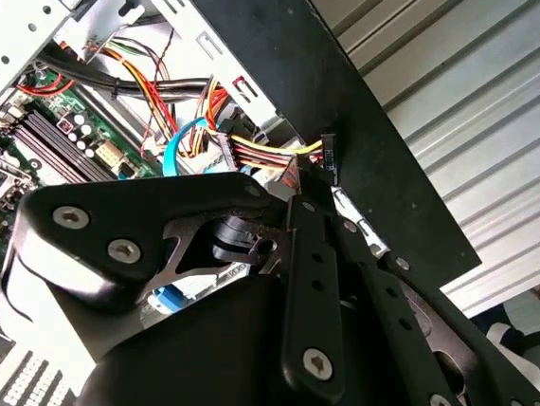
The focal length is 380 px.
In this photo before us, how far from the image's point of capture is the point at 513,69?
0.32 metres

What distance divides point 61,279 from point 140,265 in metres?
0.01

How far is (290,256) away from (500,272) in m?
0.43

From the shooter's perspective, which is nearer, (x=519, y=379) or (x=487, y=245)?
(x=519, y=379)

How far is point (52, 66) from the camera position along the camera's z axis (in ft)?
0.75

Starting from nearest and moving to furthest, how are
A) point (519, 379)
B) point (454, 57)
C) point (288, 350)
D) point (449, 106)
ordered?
point (288, 350), point (519, 379), point (454, 57), point (449, 106)

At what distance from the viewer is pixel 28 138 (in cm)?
32.7

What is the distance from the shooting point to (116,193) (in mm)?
84

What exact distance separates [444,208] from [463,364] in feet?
0.35

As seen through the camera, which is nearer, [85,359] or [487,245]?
[85,359]

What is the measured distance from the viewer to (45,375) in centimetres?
41.1

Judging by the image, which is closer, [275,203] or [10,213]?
[275,203]

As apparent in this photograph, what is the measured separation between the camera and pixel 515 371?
3.54 inches

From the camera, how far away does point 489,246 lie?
0.41 metres

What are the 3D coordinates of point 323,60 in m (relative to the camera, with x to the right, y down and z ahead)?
(0.021, -0.057, 0.150)

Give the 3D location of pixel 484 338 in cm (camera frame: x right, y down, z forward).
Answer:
(5.8, 3.6, 9.8)

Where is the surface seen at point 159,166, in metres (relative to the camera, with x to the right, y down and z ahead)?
(-0.104, -0.034, 0.356)

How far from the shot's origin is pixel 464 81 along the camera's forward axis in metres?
0.32

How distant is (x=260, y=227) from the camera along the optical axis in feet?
0.36

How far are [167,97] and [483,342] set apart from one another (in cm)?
24.6

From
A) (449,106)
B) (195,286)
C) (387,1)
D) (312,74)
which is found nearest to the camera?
(312,74)

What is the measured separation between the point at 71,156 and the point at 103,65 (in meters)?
0.08

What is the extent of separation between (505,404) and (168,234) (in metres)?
0.08
